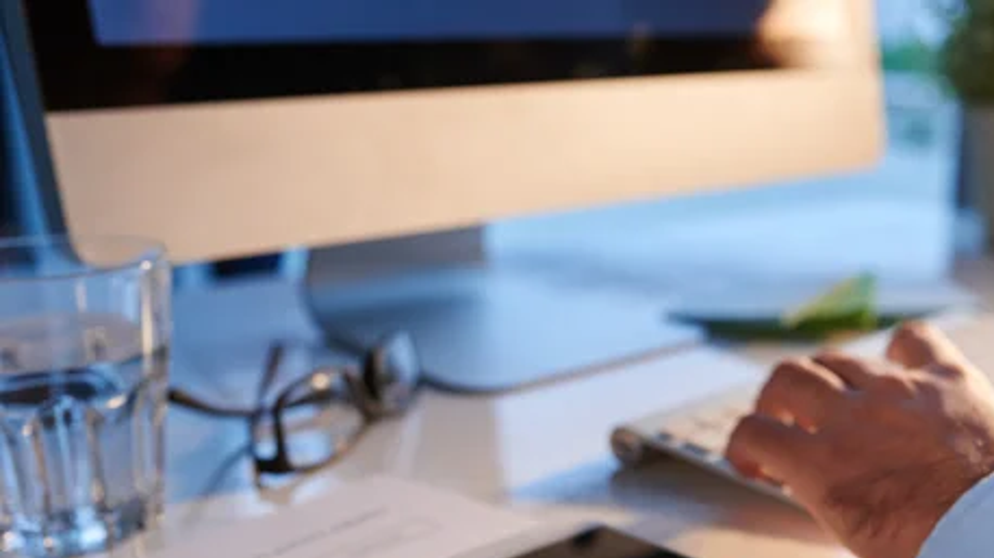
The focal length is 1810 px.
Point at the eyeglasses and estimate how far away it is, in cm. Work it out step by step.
Position in the image: (320, 407)
Endpoints: (172, 402), (419, 374)
Apparent size = sqrt((419 - 172)^2 + (402 - 374)^2) = 249 px
Real size: about 10.4 cm
Depth = focal length * real size / apparent size = 1810 * 10.4 / 249 = 75.6 cm
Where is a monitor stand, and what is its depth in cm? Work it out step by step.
Position in the image: (485, 311)
Endpoints: (307, 285), (693, 341)
Apparent size = sqrt((693 - 307)^2 + (341 - 285)^2) = 390 px
Real size: about 19.7 cm
Depth = focal length * real size / apparent size = 1810 * 19.7 / 390 = 91.4 cm
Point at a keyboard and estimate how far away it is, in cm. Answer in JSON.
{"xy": [988, 344], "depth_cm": 81.9}
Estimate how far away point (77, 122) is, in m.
0.668
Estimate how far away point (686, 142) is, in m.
0.874
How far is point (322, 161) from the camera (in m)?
0.735
